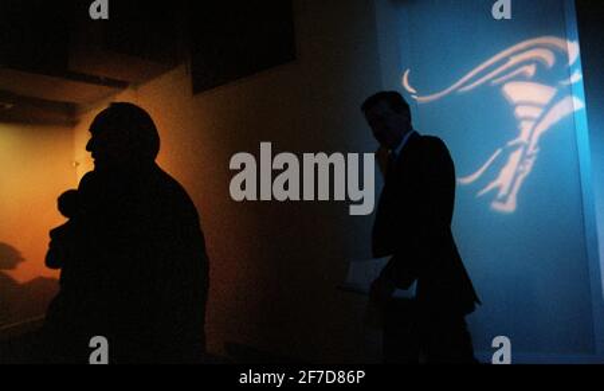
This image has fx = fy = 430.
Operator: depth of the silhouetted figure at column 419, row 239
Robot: 6.2 feet
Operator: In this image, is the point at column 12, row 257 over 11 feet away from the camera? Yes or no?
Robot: No
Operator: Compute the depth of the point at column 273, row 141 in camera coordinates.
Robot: 7.2 feet
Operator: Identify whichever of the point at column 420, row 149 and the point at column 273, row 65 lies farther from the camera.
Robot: The point at column 273, row 65
